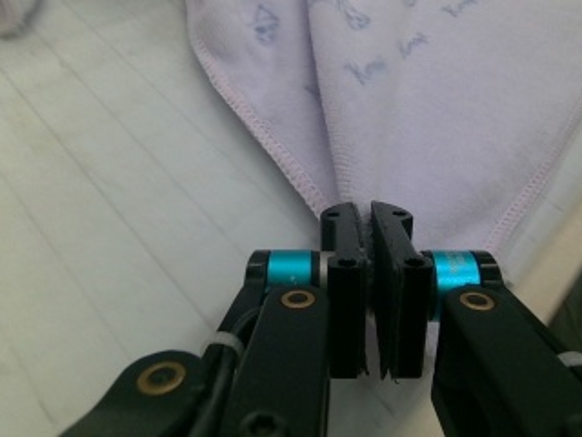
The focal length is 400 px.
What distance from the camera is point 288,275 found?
8.2 cm

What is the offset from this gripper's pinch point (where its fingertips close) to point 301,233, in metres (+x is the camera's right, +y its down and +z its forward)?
(-0.016, -0.001, 0.015)

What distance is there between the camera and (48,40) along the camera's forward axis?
0.17 metres

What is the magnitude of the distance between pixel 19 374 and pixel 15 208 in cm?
5.2

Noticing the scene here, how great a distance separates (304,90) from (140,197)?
7.1 cm

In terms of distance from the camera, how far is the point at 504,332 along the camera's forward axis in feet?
0.19

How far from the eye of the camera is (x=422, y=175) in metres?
0.13

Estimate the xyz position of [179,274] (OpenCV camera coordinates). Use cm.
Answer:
(-3.2, 1.6, 11.9)

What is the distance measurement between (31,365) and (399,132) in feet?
0.44

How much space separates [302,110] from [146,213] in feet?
0.21

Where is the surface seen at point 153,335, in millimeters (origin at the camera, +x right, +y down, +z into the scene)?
(-36, 31, 108)

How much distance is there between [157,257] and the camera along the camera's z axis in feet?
0.40

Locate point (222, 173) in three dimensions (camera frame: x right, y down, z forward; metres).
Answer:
(-0.023, -0.015, 0.139)

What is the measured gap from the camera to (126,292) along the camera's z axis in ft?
0.38

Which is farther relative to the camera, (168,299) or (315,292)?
(168,299)

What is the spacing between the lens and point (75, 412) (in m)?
0.10

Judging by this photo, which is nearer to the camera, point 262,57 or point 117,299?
point 117,299

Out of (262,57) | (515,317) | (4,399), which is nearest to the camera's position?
(515,317)

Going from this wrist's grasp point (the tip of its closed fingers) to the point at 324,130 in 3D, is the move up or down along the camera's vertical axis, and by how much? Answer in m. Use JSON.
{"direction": "up", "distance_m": 0.037}

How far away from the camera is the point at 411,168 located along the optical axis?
5.32 inches

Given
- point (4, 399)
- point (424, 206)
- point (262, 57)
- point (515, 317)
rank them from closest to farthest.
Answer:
point (515, 317)
point (4, 399)
point (424, 206)
point (262, 57)

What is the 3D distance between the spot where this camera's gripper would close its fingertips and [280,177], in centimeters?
3.7

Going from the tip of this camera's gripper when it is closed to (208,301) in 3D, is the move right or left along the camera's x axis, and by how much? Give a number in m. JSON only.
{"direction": "left", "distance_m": 0.043}

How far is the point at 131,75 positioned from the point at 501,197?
150mm

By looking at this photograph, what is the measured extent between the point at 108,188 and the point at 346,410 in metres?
0.10

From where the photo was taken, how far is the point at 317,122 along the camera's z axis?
140mm

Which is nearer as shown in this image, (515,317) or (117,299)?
(515,317)
